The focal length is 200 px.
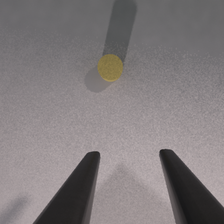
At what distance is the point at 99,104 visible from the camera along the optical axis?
21.9 centimetres

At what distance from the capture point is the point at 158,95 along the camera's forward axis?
217 millimetres

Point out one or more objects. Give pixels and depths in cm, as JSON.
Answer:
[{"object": "cylinder", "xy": [110, 67], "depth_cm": 19.0}]

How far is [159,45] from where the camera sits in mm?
212

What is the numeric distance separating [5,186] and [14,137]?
5.7 centimetres

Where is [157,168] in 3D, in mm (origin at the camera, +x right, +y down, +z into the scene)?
(52, 64, 225)

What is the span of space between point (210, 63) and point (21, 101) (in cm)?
20.9

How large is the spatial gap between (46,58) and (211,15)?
0.597 feet

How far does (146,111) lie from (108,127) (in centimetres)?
4.6

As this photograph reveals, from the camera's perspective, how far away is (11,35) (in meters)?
0.21

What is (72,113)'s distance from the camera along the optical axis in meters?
0.22

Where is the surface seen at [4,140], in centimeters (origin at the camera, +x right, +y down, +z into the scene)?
(-11.6, 3.1, 22.3)

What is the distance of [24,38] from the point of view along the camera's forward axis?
0.21 m

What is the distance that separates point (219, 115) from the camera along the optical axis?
8.61 inches

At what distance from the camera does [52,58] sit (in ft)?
0.70
